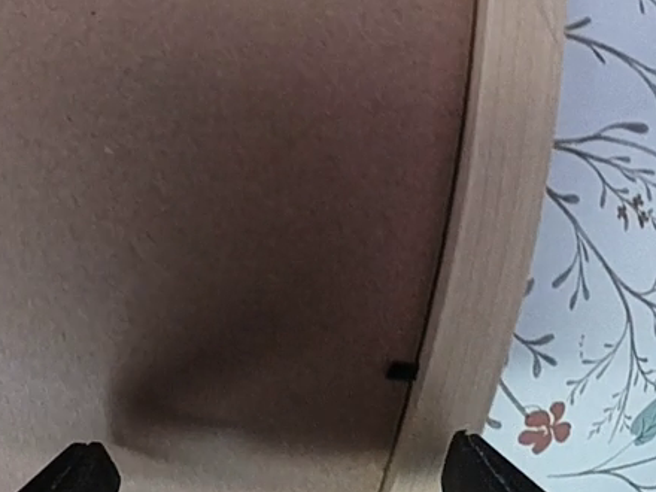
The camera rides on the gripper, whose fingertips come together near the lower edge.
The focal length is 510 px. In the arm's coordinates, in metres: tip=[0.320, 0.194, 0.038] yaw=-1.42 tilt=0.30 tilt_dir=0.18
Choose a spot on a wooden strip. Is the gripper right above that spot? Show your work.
Wooden strip: at (519, 42)
Going straight down, the gripper lands at: (275, 443)
Gap right in the picture ≈ 0.048 m
Gap up in the picture ≈ 0.084 m
Picture right, in the arm's axes = (cos(yaw), sin(yaw)) = (cos(-1.42), sin(-1.42)) = (0.150, -0.989)
Picture up, in the arm's axes = (-sin(yaw), cos(yaw)) = (0.989, 0.150)
Move = gap right × picture right + gap up × picture up = 0.048 × (0.150, -0.989) + 0.084 × (0.989, 0.150) = (0.090, -0.035) m
New position = tip + move = (0.320, 0.194) + (0.090, -0.035) = (0.410, 0.159) m
Length of the move = √(0.090² + (-0.035)²) = 0.097 m
Lined up (within 0.02 m)? 0.097 ≥ 0.02, so no
